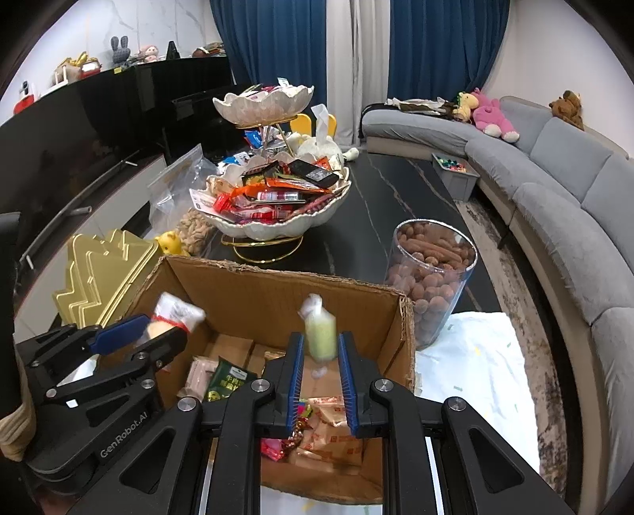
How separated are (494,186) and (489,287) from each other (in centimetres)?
105.0

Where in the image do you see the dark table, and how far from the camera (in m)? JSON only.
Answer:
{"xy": [376, 222], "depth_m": 0.512}

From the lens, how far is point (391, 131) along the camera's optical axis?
1423 millimetres

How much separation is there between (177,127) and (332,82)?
4.724 feet

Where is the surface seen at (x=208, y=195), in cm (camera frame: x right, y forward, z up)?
(-20.8, 40.4, 14.3)

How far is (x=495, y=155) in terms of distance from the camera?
993 millimetres

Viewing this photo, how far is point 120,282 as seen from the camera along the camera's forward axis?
252 millimetres

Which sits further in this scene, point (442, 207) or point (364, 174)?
point (364, 174)

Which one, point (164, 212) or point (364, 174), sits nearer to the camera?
point (164, 212)

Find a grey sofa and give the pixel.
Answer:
(554, 190)

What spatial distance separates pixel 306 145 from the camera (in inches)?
24.64

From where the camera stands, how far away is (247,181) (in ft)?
1.51

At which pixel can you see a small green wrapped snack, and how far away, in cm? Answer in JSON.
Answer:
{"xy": [320, 336], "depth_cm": 11.9}

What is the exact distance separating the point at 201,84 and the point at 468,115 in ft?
7.98

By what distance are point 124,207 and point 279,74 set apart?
1.84 metres

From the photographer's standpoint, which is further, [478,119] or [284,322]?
[478,119]

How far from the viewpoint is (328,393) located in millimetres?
254

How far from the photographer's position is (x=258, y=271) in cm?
19.8

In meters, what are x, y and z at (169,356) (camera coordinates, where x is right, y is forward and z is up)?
(-0.094, 0.124, -0.052)

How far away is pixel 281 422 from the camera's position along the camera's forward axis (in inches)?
2.45
